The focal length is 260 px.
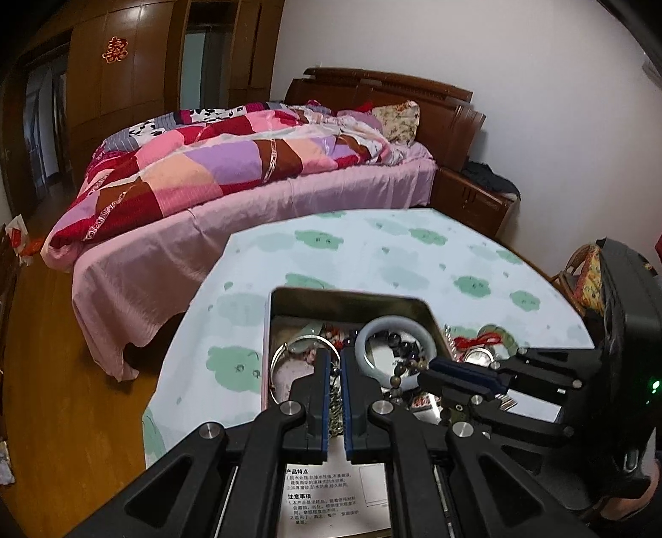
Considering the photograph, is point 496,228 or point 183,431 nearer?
point 183,431

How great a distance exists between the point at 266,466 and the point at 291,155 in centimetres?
101.7

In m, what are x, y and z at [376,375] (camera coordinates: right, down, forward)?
(0.035, 0.082, 0.187)

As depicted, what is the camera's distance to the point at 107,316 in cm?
53.5

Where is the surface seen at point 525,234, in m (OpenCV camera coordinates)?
(1.416, -0.281, 1.515)

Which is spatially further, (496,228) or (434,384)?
(496,228)

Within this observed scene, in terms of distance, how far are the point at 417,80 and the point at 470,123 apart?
54.6 cm

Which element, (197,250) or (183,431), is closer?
(183,431)

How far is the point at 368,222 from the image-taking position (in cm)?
41.9

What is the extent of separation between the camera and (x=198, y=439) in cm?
5.7

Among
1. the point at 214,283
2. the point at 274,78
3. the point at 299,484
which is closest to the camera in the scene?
the point at 299,484

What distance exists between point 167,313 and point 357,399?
31.75 inches

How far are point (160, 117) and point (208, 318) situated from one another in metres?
1.955

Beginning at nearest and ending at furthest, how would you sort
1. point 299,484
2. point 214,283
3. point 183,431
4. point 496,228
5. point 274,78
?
1. point 299,484
2. point 183,431
3. point 214,283
4. point 496,228
5. point 274,78

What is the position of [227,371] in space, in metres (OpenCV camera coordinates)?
(-0.084, 0.082, 0.190)

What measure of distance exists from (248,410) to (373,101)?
218.9 centimetres

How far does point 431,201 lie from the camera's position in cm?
163.0

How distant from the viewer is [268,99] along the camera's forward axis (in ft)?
9.577

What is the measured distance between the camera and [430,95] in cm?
151.3

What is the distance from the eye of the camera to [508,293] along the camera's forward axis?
0.339 m

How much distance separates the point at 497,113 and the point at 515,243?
0.973 m

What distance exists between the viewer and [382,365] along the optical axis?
0.732 ft

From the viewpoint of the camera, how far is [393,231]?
16.18 inches
